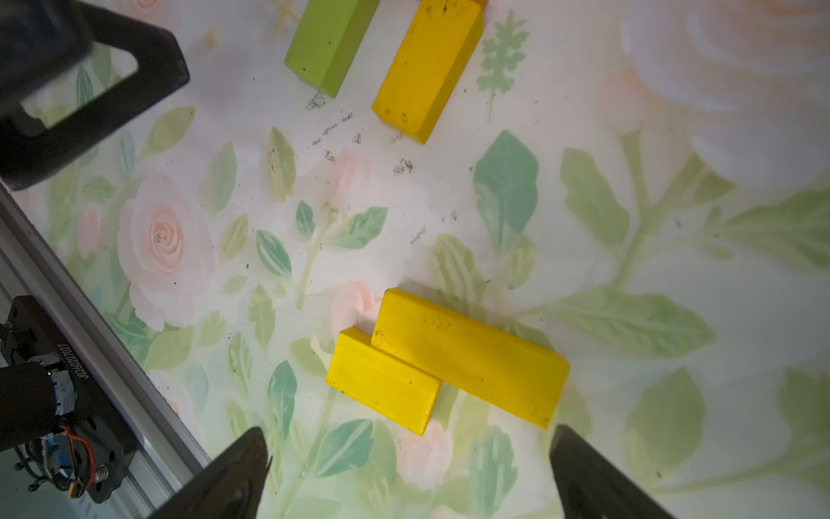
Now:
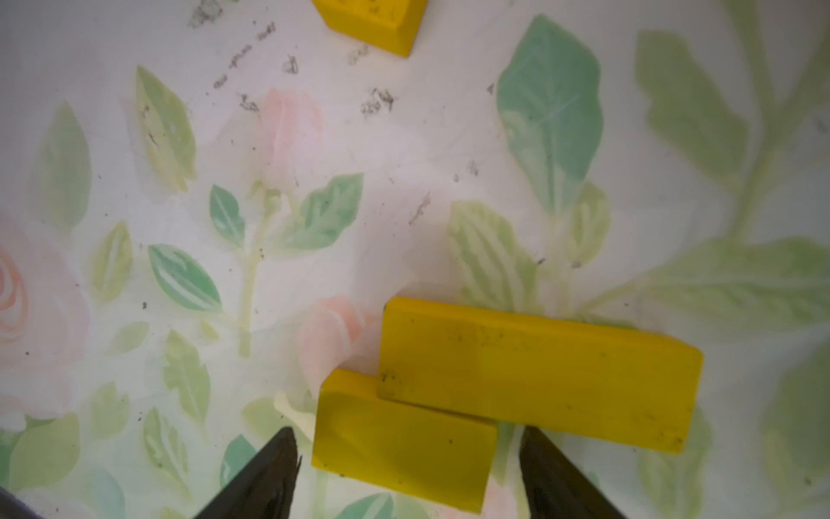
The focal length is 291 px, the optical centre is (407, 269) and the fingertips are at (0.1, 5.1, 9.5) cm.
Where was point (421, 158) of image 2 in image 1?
[423, 204]
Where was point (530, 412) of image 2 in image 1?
[459, 378]
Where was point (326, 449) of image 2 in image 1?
[336, 373]
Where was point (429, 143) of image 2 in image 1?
[429, 196]
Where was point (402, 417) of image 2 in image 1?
[383, 362]
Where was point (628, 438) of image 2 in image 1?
[515, 411]
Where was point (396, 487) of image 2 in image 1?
[373, 407]
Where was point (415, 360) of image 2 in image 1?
[397, 327]
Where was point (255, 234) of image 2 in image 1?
[319, 234]
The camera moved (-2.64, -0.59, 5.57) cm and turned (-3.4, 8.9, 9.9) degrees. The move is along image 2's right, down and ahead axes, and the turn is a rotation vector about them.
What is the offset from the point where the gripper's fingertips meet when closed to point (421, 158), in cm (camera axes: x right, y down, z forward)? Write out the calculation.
In image 1: (423, 204)
Lens distortion: small
With the camera's turn undone = (423, 204) rotated by (3.4, -8.9, -9.9) degrees = (365, 187)
Parallax in x = 365 - 421 = -56 px
Pixels from centre = 365 - 407 = -42 px
Depth = (focal length * move right - pixels from centre * move ahead) / parallax = (291 * (-2.64) - (-42) * 5.57) / (-56) = (-768.24 - (-233.94)) / (-56) = -534.3 / (-56) = 9.5 cm
Right of the camera ≈ 0.5 cm
Down from the camera ≈ -3.4 cm
Offset = (right, down, depth) - fingertips = (0.5, -3.4, 9.5) - (0.1, 5.1, 9.5) = (0.4, -8.5, 0.0) cm
If I closed now, would that point be between the fingertips? no
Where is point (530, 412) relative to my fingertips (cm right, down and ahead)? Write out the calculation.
In image 1: (459, 378)
Lens distortion: small
With the camera's turn undone = (459, 378) rotated by (3.4, -8.9, -9.9) degrees = (429, 351)
Parallax in x = 429 - 530 = -101 px
Pixels from centre = 429 - 407 = 22 px
Depth = (focal length * move right - pixels from centre * move ahead) / parallax = (291 * (-2.64) - 22 * 5.57) / (-101) = (-768.24 - 122.54) / (-101) = -890.78 / (-101) = 8.8 cm
Right of the camera ≈ 3.7 cm
Down from the camera ≈ 4.1 cm
Offset = (right, down, depth) - fingertips = (3.7, 4.1, 8.8) - (0.1, 5.1, 9.5) = (3.6, -1.0, -0.7) cm
If I closed now, would that point be between the fingertips? maybe
